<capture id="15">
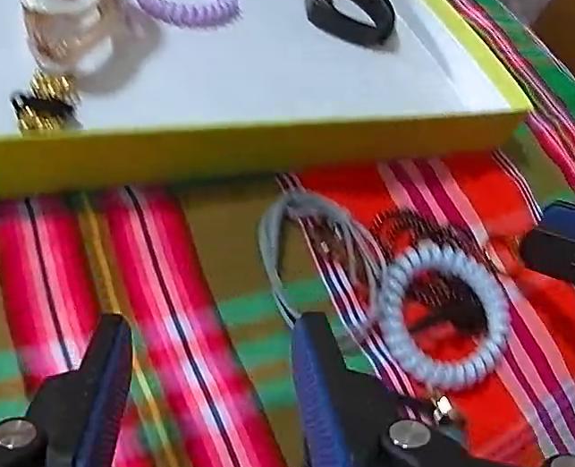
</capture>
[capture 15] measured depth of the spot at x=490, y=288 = 20.0 cm
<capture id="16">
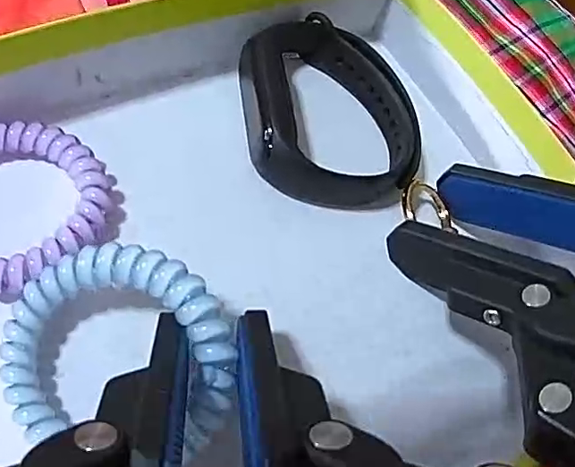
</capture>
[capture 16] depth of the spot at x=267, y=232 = 15.2 cm
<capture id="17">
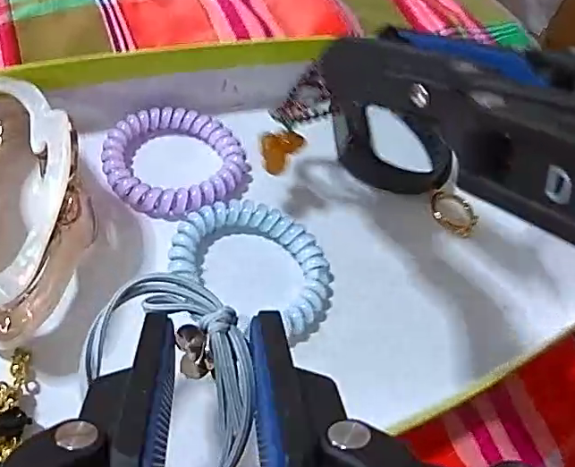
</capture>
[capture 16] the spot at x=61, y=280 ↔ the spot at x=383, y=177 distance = 9.3 cm
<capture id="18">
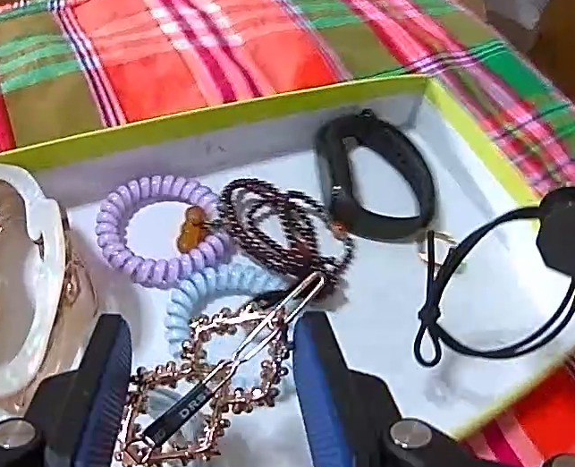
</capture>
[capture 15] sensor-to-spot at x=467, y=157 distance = 27.4 cm
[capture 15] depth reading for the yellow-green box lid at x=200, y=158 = 19.1 cm
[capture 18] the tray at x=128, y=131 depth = 20.6 cm
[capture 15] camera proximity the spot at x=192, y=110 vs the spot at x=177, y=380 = the spot at x=177, y=380
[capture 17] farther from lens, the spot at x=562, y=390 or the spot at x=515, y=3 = the spot at x=515, y=3
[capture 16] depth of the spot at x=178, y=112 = 16.1 cm
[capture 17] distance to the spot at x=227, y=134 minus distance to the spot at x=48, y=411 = 7.2 cm
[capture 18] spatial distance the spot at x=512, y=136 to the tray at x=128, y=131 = 22.5 cm
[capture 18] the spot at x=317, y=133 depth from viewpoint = 25.2 cm
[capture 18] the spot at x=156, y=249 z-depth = 21.0 cm
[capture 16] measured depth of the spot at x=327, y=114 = 17.8 cm
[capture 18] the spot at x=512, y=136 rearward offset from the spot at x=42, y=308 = 16.0 cm
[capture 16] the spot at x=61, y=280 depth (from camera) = 12.2 cm
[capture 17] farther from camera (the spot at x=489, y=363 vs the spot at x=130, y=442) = the spot at x=489, y=363
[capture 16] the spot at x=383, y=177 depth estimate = 15.8 cm
